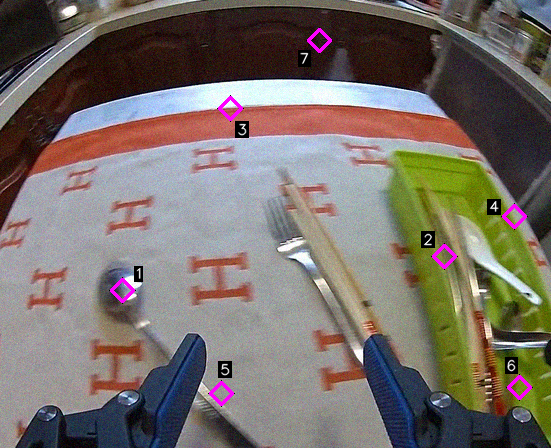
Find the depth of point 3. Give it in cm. 39.8 cm
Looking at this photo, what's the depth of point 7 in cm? 80.5 cm
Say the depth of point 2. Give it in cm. 22.3 cm
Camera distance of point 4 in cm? 29.0 cm
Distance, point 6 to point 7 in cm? 96.8 cm
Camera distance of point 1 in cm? 21.0 cm
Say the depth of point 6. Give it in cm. 16.1 cm
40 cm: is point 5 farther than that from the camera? No
